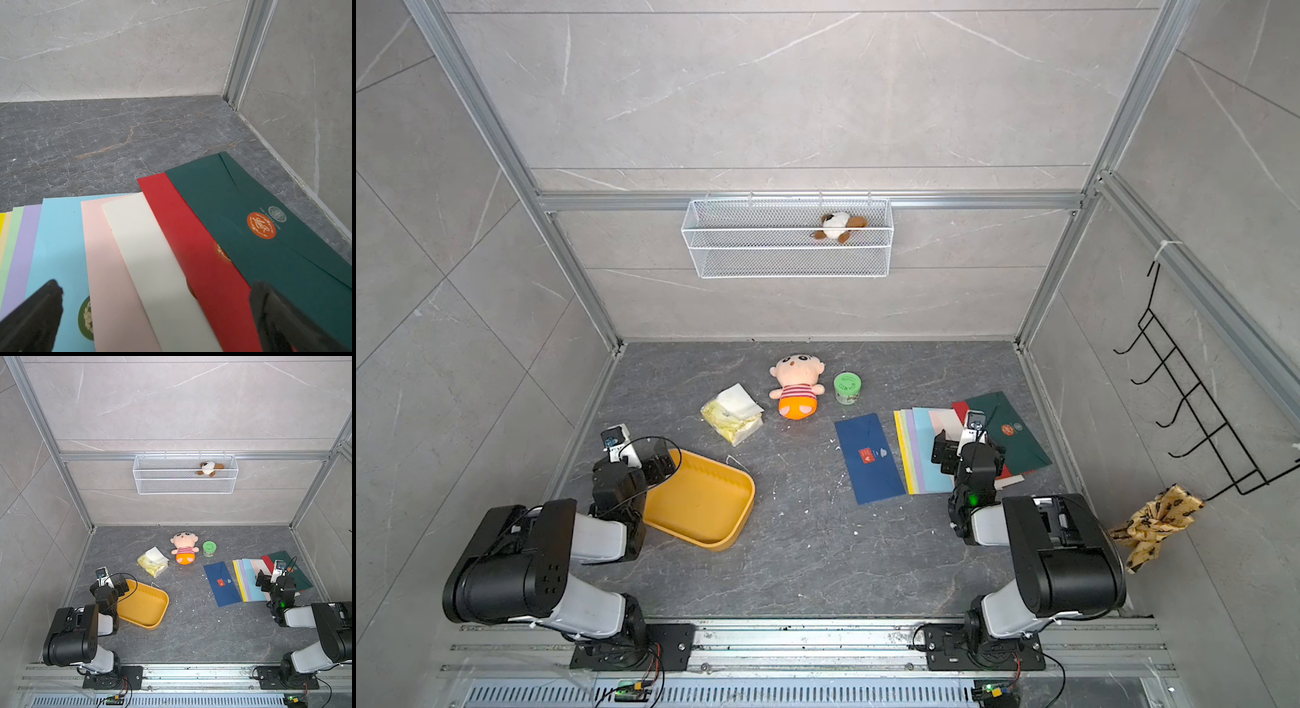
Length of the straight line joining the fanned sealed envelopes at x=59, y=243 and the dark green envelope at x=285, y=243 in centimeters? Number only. 23.5
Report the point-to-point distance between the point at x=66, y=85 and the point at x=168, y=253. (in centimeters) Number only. 36.8
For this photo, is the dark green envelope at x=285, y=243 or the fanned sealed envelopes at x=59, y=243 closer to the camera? fanned sealed envelopes
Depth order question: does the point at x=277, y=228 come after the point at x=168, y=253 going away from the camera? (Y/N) Y
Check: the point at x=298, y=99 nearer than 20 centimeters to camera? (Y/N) N
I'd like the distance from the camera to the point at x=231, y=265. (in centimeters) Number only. 19.6
